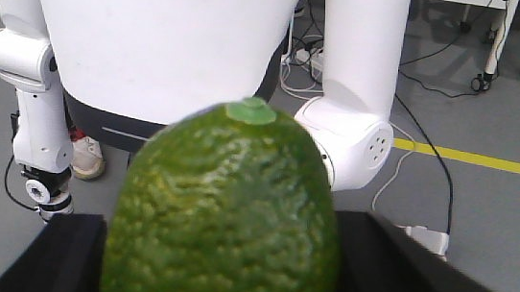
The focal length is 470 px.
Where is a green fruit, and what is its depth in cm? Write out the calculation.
Pixel: (221, 260)
Edge pixels: (110, 232), (336, 232)
Span in the image = 336 - 110 = 226 px
Physical span: about 4.7 cm
Depth = focal length * physical span / span in the image = 470 * 4.7 / 226 = 9.8 cm
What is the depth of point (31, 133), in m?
0.797
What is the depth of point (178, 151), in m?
0.099
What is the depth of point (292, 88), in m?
2.143
